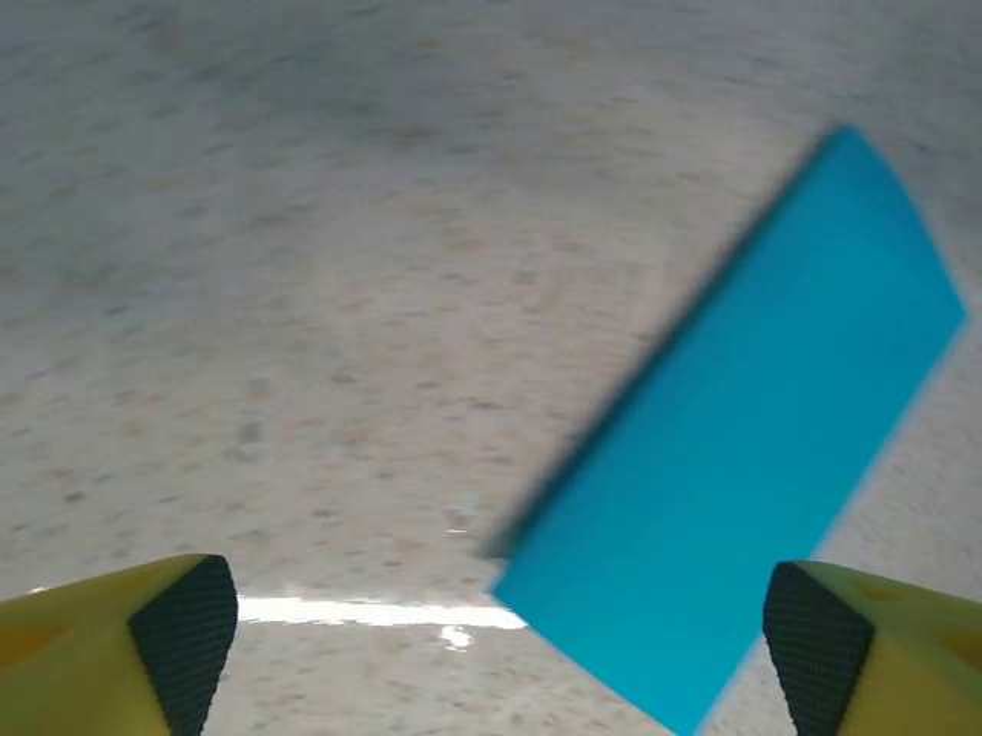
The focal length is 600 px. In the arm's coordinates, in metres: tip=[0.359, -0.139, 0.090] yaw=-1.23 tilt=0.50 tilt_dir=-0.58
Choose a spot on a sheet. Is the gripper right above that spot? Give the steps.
Sheet: pixel (737, 476)
Spot straight below the gripper: (386, 445)
Offset right in the picture ~ 0.125 m
Offset up in the picture ~ -0.026 m
Picture right, in the arm's axes = (cos(yaw), sin(yaw)) = (cos(-1.23), sin(-1.23)) = (0.334, -0.942)
Picture up, in the arm's axes = (-sin(yaw), cos(yaw)) = (0.942, 0.334)
Move = offset right * picture right + offset up * picture up = 0.125 * (0.334, -0.942) + (-0.026) * (0.942, 0.334) = (0.017, -0.126) m
New position = tip + move = (0.359, -0.139) + (0.017, -0.126) = (0.376, -0.265) m
Length of the move = sqrt(0.017**2 + (-0.126)**2) = 0.127 m
Lined up (within 0.02 m)? 0.127 >= 0.02, so no
